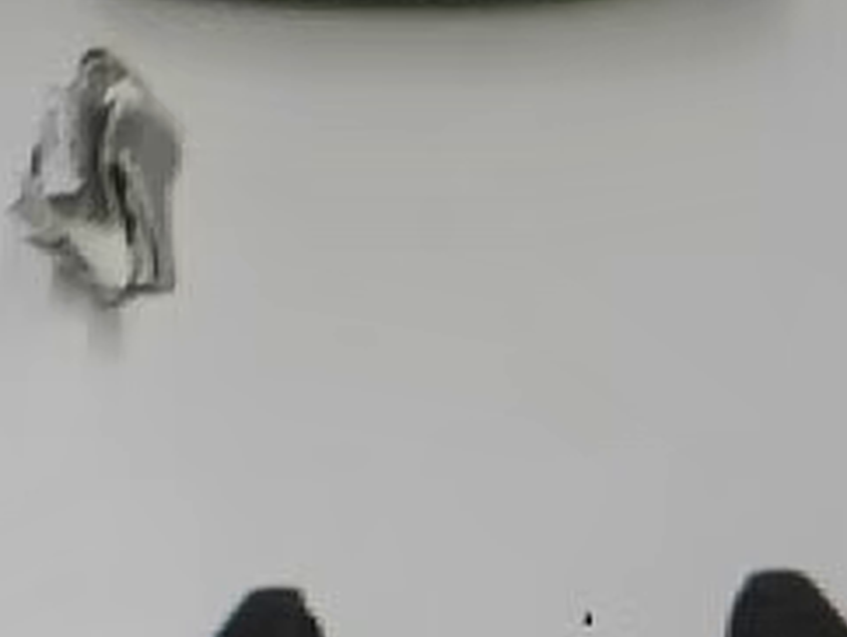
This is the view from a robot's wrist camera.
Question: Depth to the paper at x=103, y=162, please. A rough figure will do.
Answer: 44 centimetres

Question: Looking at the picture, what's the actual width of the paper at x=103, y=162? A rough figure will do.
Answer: 4 centimetres

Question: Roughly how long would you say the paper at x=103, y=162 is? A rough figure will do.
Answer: 6 centimetres

